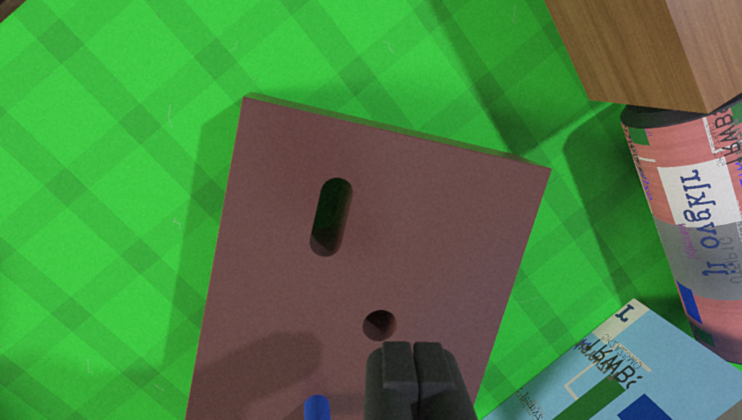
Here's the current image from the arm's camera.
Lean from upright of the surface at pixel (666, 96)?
Approximately 0 degrees.
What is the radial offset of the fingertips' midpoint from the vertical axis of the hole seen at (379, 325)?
Approximately 17 millimetres.
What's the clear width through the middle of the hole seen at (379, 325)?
Approximately 15 millimetres.
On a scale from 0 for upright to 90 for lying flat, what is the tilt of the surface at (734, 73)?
Approximately 90 degrees.
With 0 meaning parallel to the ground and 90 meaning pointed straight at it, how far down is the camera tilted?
Approximately 72 degrees.
